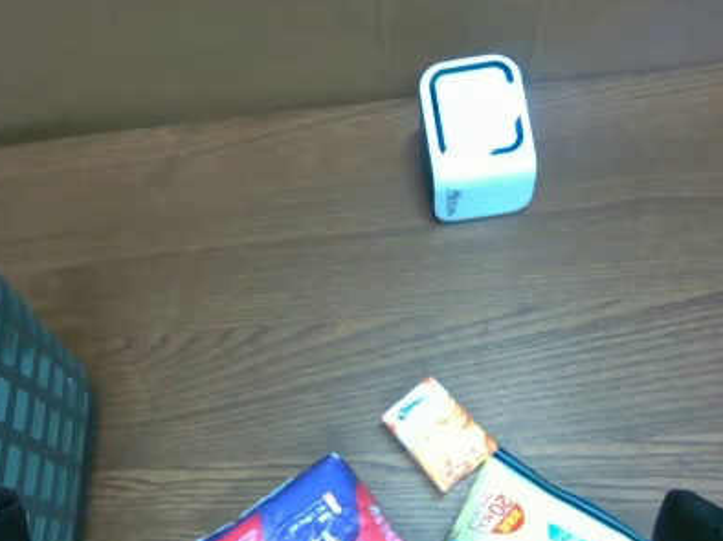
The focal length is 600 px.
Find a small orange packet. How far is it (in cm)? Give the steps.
Location: (430, 422)
Edge pixels: (406, 394), (470, 470)
Span in the image = sqrt((470 - 406)**2 + (470 - 394)**2) = 99 px
Actual span ~ 7.4 cm
Distance = focal length * actual span / span in the image = 600 * 7.4 / 99 = 44.8 cm
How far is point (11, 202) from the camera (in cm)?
64.3
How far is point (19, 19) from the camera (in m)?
0.56
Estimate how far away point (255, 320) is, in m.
0.55
